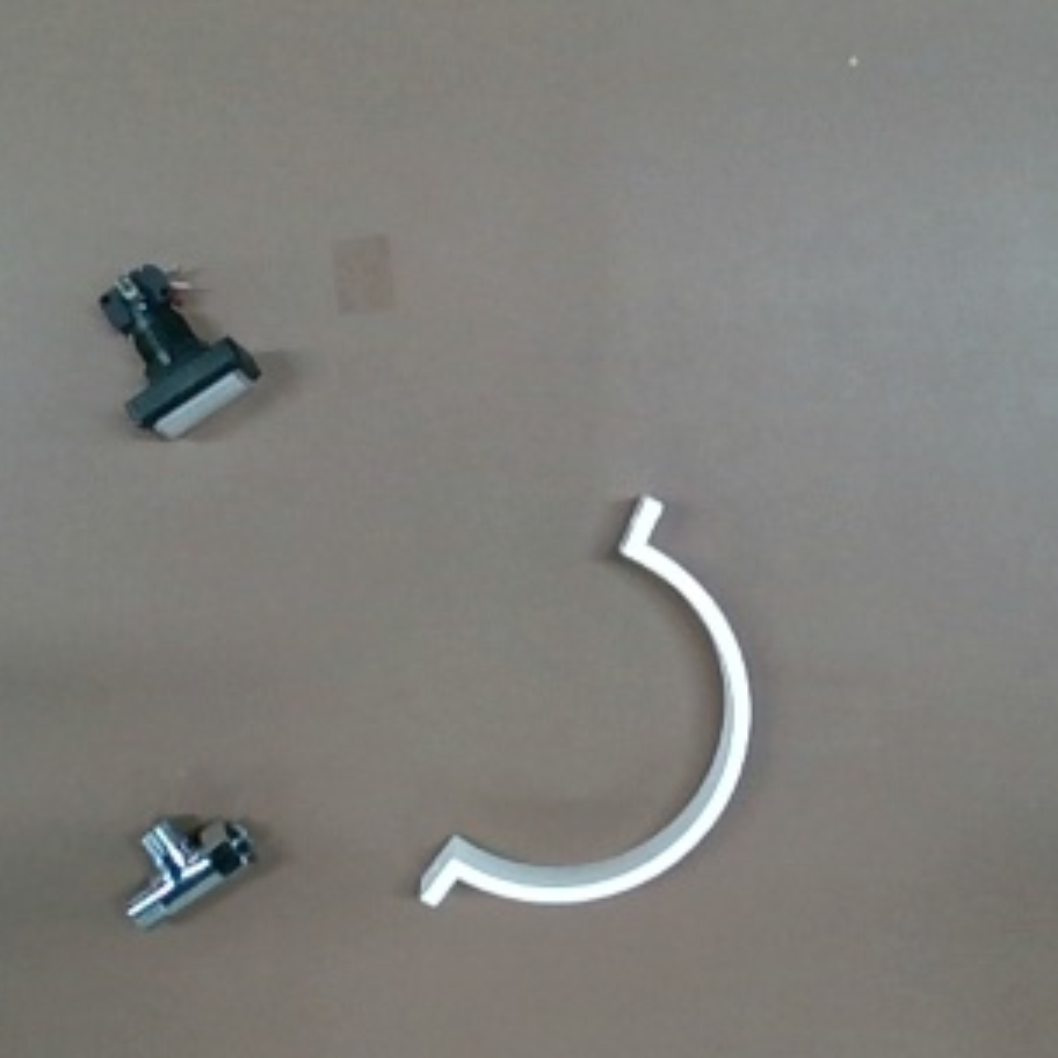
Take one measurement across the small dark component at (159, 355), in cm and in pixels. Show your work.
Actual size ≈ 6.6 cm
Opposite edges: (101, 298), (215, 411)
Size in the image = √((215 − 101)² + (411 − 298)²) = 161 px
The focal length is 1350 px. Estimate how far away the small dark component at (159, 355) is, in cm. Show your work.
Distance from the camera = focal length × actual size ÷ size in the image = 1350 × 6.6 ÷ 161 = 55.3 cm
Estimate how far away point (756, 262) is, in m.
0.556
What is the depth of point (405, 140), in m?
0.548
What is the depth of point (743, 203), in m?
0.552
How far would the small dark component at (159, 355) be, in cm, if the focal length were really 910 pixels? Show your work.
Distance from the camera = focal length × actual size ÷ size in the image = 910 × 6.6 ÷ 161 = 37.3 cm
